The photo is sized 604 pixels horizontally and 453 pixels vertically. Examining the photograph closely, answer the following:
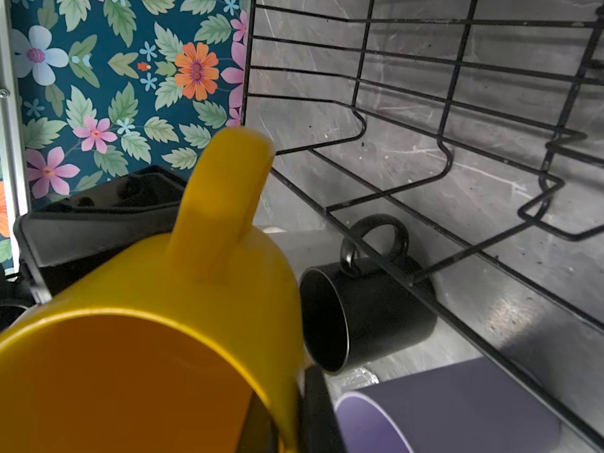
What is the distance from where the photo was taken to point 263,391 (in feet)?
0.232

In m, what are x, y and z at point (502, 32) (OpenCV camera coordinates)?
(0.136, -0.124, 0.232)

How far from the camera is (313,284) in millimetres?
331

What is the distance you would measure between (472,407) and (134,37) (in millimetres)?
698

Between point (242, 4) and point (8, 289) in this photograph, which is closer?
point (8, 289)

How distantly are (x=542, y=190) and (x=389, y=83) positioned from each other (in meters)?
0.158

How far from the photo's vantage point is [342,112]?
39.4cm

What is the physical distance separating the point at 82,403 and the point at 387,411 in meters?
0.146

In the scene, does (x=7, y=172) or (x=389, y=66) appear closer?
(x=389, y=66)

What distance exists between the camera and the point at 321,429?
0.072 metres

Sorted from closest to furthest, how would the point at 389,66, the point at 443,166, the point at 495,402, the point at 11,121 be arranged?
1. the point at 495,402
2. the point at 443,166
3. the point at 389,66
4. the point at 11,121

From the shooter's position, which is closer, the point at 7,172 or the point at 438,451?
the point at 438,451

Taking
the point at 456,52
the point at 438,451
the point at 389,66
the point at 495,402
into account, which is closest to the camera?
the point at 438,451

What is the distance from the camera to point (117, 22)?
1.886 feet

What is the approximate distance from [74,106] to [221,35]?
30.6 cm

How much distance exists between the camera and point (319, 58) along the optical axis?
0.422m

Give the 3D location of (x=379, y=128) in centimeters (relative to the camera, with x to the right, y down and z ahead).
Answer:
(7.8, -9.3, 34.7)

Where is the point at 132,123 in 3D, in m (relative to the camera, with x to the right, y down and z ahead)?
(-0.334, -0.190, 0.654)

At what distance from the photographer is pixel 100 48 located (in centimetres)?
57.8

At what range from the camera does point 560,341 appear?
240 millimetres

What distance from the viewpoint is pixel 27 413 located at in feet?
0.295

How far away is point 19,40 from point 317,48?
49.8cm

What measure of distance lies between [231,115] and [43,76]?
346 millimetres
